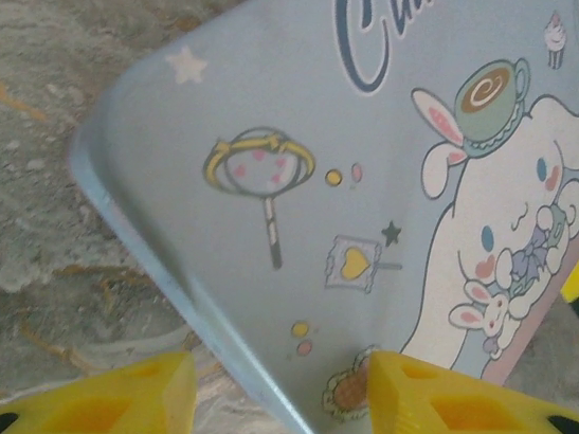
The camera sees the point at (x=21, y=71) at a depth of 0.112 m.
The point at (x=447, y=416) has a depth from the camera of 0.072 m.
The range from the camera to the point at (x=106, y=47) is 0.125 m.
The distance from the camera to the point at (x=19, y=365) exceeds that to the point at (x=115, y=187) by 0.055 m.
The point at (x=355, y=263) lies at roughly 0.090 m from the camera.
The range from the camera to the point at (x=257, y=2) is 0.073 m.
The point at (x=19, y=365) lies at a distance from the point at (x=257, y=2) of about 0.119 m.
